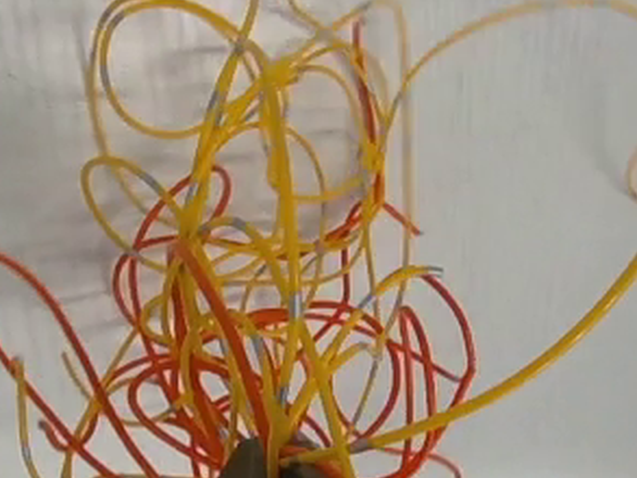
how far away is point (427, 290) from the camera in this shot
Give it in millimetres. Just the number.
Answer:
282
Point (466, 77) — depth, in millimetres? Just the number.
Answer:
266
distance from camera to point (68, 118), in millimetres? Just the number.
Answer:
218
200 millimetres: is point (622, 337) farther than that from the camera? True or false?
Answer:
true
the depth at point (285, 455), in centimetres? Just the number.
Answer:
12.8
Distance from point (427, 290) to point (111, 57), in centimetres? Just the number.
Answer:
12.5
